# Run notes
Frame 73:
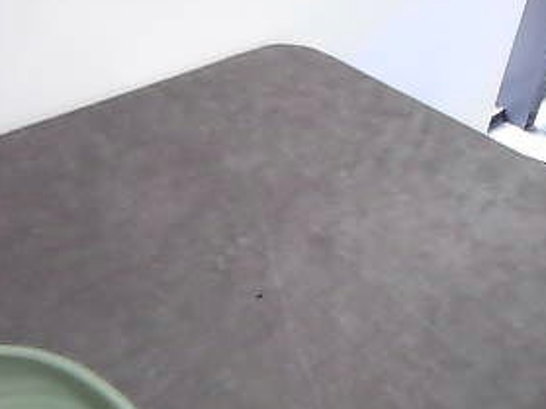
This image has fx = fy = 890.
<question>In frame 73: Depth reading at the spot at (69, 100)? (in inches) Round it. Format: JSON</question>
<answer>{"answer_in": 33}</answer>
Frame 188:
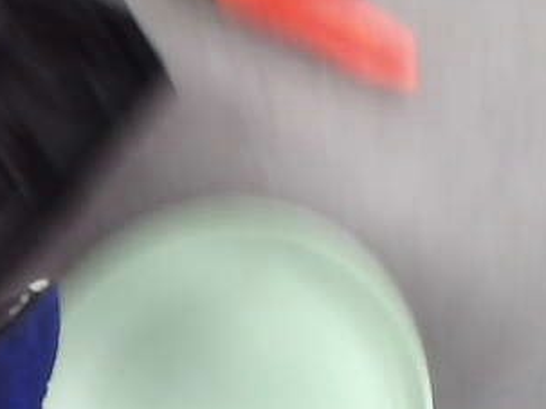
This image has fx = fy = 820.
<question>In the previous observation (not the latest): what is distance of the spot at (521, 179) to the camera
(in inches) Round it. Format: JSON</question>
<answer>{"answer_in": 33}</answer>
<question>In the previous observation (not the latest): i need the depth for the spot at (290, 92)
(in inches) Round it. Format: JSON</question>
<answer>{"answer_in": 36}</answer>
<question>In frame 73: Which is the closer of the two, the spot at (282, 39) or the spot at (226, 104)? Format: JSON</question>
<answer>{"answer": "spot at (226, 104)"}</answer>
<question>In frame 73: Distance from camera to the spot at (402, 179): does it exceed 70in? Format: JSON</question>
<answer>{"answer": false}</answer>
